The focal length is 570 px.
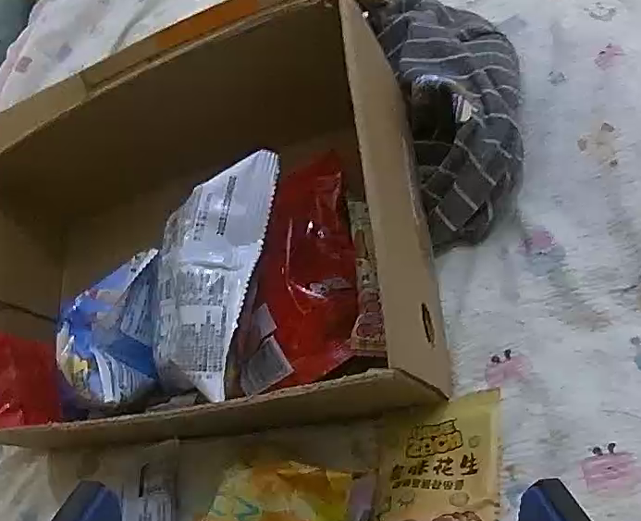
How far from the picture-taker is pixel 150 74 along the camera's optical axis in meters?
0.29

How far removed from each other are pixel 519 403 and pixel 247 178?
0.16m

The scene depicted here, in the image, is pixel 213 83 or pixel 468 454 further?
pixel 213 83

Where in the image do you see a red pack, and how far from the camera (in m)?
(1, 381), 0.315 m

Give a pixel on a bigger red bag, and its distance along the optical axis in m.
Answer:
(309, 273), 0.285 m

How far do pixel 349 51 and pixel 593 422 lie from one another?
0.19 m

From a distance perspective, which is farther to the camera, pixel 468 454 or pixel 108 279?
pixel 108 279

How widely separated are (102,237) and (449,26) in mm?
290

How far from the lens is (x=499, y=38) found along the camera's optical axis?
33.4cm

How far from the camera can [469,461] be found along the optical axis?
220 mm

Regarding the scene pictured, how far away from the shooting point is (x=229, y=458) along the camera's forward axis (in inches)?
10.86

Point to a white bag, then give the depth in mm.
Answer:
[209,283], 249 mm

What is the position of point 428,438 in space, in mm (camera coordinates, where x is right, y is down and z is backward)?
(48, 77, -238)

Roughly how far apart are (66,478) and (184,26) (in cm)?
36.6

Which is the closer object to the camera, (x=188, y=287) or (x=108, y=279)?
(x=188, y=287)

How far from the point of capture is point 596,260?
10.10 inches

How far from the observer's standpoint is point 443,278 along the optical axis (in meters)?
0.30

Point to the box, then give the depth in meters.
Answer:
[397,236], 0.219 meters

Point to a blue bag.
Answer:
(102, 339)

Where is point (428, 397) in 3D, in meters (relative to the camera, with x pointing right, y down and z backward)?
(0.047, 0.058, -0.236)

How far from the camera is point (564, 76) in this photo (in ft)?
1.07

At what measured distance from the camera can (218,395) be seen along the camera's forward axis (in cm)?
23.0
